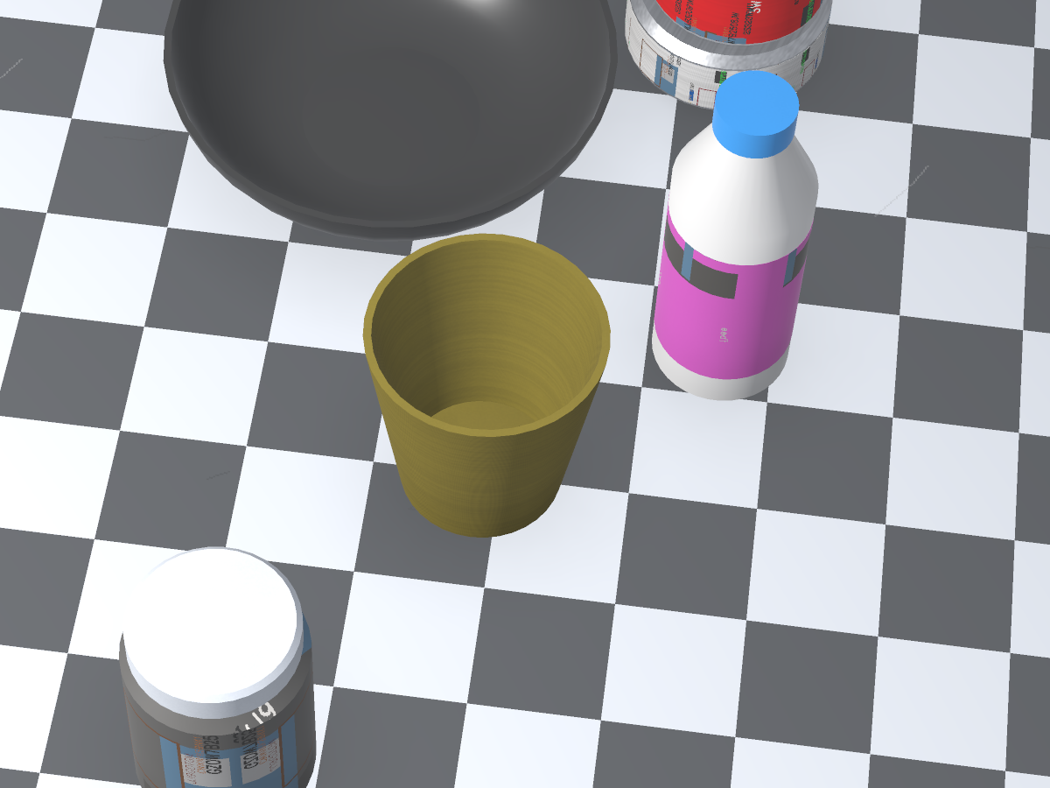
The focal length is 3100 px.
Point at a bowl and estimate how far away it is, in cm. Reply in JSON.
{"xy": [390, 104], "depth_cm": 128.7}
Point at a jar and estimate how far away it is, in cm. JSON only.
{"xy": [218, 674], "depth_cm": 102.6}
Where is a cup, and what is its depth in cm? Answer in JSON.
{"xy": [485, 370], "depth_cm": 119.3}
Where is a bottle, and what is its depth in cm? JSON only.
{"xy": [735, 243], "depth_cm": 113.0}
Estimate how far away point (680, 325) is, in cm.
118.6
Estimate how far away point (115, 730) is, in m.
1.126
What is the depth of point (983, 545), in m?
1.183
